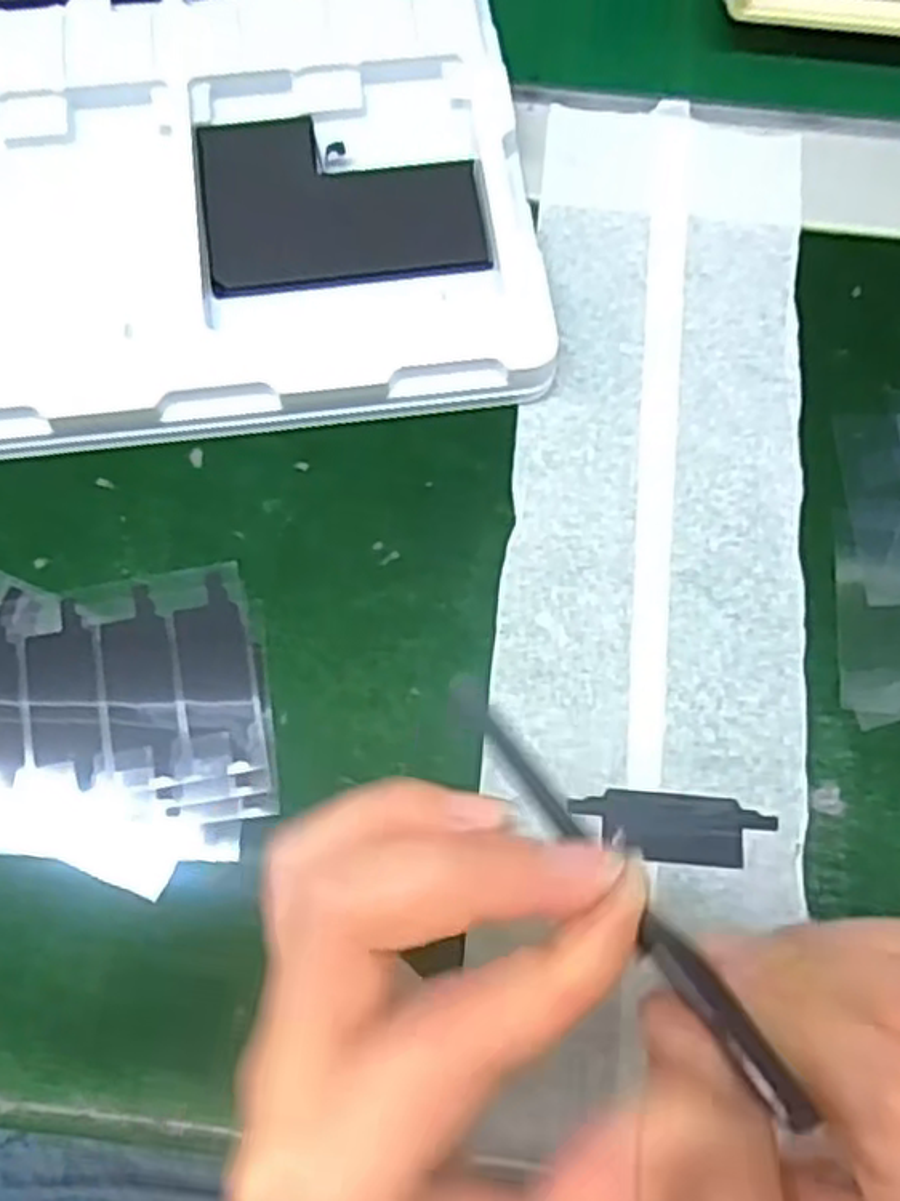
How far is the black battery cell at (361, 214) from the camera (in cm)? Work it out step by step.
Edges: (200, 214), (481, 184)
Physical size ≈ 9.3 cm
Size in pixels = √((481 - 200)² + (214 - 184)²) = 283 px
Focal length ≈ 1010 px
Depth = focal length × physical size / size in pixels = 1010 × 9.3 / 283 = 33.2 cm
